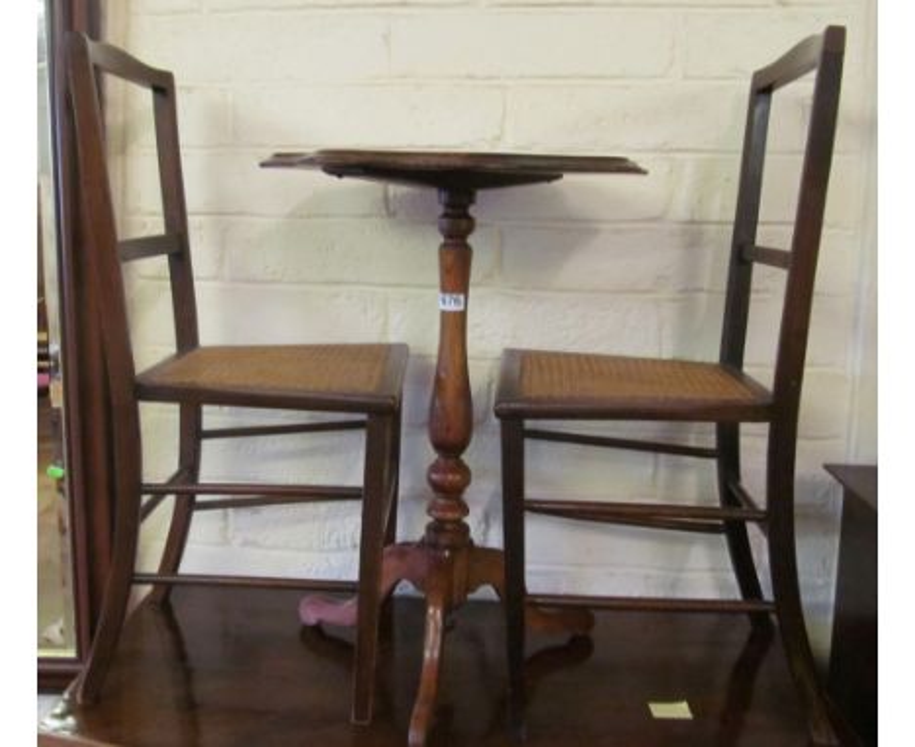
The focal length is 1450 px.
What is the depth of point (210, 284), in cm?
223.3
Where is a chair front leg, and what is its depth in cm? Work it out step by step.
Position in the image: (513, 568)
Edges: (513, 423), (517, 736)
Size in pixels = √((517 − 513)² + (736 − 423)²) = 313 px
Physical size ≈ 39.5 cm
Distance = focal length × physical size ÷ size in pixels = 1450 × 39.5 ÷ 313 = 183.0 cm
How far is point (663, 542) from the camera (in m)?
2.258
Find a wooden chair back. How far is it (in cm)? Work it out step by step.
Position in the image: (806, 210)
Edges: (775, 405), (810, 38)
Size in pixels = √((810 − 775)² + (405 − 38)²) = 369 px
Physical size ≈ 46.2 cm
Distance = focal length × physical size ÷ size in pixels = 1450 × 46.2 ÷ 369 = 181.5 cm
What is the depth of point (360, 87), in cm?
216.2
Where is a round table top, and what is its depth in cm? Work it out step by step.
Position in the image: (456, 165)
Edges: (261, 165), (644, 173)
Size in pixels = √((644 − 261)² + (173 − 165)²) = 383 px
Physical size ≈ 46.1 cm
Distance = focal length × physical size ÷ size in pixels = 1450 × 46.1 ÷ 383 = 174.5 cm
